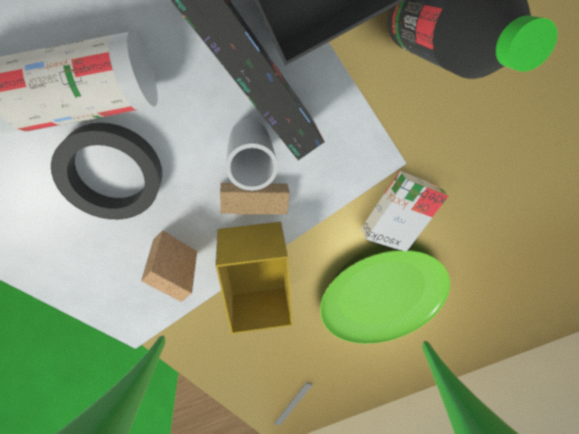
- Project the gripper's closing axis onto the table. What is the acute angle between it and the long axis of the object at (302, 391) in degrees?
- roughly 65°
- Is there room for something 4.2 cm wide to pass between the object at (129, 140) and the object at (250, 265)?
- yes
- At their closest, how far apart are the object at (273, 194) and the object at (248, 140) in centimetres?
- roughly 3.4 cm
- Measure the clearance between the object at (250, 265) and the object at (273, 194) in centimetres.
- roughly 2.6 cm
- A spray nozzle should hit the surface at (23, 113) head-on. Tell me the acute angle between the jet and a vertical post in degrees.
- roughly 18°
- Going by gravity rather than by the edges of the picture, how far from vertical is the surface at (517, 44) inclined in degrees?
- roughly 90°
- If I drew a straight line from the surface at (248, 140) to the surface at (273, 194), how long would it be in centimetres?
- roughly 10.1 cm
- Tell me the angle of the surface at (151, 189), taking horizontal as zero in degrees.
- roughly 0°
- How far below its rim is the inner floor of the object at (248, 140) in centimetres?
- roughly 7.1 cm
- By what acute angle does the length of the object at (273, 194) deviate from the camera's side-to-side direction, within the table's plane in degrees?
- roughly 5°
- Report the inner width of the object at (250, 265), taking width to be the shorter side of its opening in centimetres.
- roughly 7.9 cm
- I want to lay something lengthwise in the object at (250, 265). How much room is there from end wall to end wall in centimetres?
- roughly 11.9 cm
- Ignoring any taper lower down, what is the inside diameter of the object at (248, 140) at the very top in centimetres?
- roughly 4.1 cm
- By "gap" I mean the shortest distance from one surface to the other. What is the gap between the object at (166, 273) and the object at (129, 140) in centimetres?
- roughly 4.3 cm
